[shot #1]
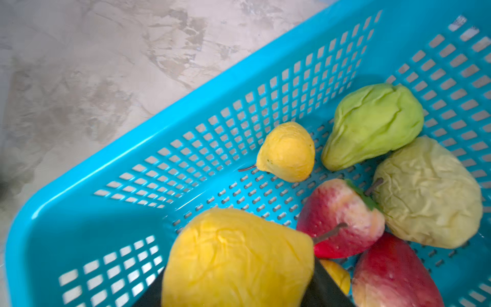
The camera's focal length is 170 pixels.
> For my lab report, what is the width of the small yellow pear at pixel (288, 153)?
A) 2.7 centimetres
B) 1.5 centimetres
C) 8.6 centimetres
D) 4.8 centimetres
D
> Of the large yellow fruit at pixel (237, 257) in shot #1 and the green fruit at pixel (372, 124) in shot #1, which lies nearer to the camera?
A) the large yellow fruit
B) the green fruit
A
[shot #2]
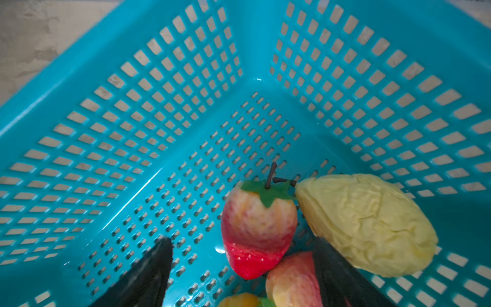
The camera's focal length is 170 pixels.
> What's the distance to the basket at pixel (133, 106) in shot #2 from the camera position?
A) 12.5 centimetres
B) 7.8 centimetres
A
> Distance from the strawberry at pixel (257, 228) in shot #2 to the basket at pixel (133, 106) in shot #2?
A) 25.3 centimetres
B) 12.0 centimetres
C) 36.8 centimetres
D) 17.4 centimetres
B
